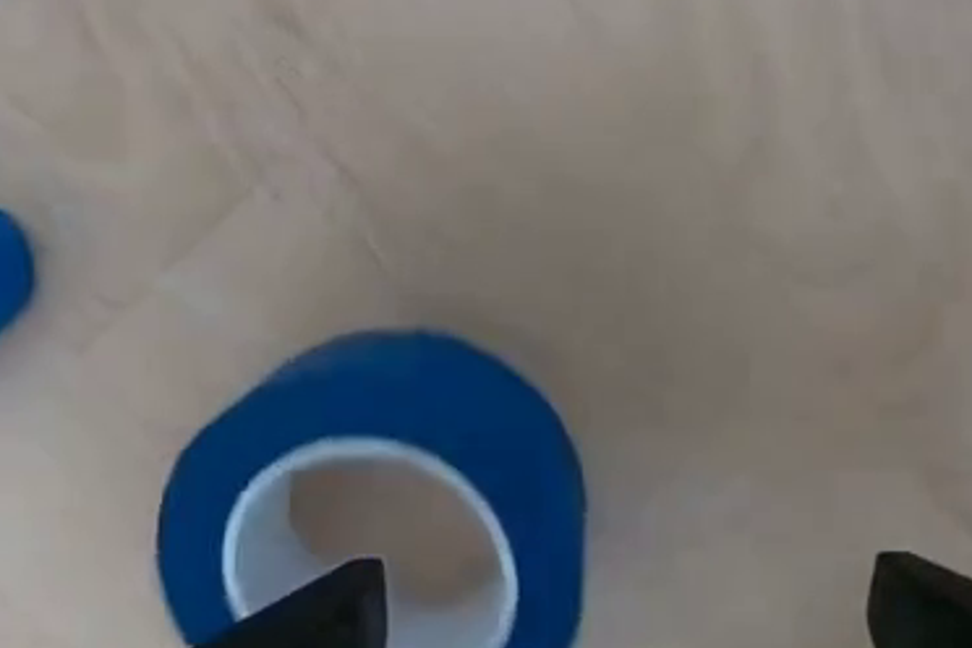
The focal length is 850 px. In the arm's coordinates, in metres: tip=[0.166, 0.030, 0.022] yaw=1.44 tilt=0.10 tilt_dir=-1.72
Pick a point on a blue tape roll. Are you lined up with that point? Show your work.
Blue tape roll: at (539, 513)
Spot straight below the gripper: (625, 488)
Error right in the image ≈ -0.012 m
Error up in the image ≈ 0.005 m (measured in the arm's xy plane; from this camera angle, the point appears below the landing spot)
Image right, in the arm's axes = (cos(yaw), sin(yaw)) = (cos(1.44), sin(1.44)) = (0.130, 0.991)
Image up, in the arm's axes = (-sin(yaw), cos(yaw)) = (-0.991, 0.130)
Move = error right × image right + error up × image up = -0.012 × (0.130, 0.991) + 0.005 × (-0.991, 0.130) = (-0.007, -0.011) m
Goal = tip + move = (0.166, 0.030) + (-0.007, -0.011) = (0.159, 0.019) m
Length of the move = √((-0.007)² + (-0.011)²) = 0.013 m
Lined up (within 0.02 m)? 0.013 < 0.02, so yes
